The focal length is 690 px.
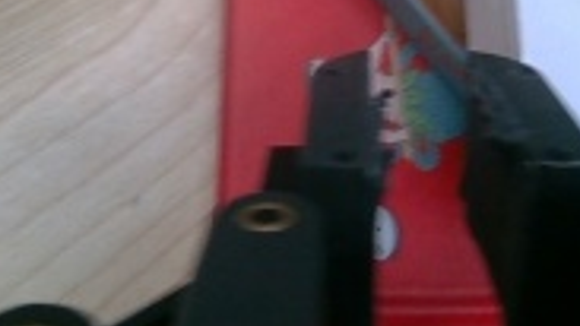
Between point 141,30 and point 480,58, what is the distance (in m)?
0.072

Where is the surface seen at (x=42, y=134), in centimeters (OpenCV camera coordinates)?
(-4.5, -0.5, 13.0)

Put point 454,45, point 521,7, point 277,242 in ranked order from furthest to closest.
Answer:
point 454,45 > point 521,7 > point 277,242

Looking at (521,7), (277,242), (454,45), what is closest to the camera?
(277,242)

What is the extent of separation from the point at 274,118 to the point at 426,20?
0.113 ft

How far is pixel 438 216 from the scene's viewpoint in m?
0.129

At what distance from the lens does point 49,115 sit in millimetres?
131

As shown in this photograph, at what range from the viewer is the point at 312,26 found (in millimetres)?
133

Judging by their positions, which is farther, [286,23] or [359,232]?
[286,23]

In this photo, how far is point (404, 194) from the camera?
129 mm

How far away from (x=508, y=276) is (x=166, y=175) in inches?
2.88

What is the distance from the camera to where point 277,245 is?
70mm

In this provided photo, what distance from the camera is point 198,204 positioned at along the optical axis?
0.435 ft

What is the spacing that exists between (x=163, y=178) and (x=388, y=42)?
51mm

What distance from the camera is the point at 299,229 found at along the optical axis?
7.1cm

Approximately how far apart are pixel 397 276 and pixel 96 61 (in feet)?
0.229

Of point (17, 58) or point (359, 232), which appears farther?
point (17, 58)

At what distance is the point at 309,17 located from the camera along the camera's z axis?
0.134 meters

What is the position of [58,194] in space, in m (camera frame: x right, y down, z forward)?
(-0.041, 0.005, 0.128)

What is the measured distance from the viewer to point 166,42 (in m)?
0.138

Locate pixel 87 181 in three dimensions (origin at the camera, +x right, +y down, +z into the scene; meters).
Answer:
(-0.036, 0.003, 0.129)

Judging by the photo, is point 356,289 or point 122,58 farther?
point 122,58
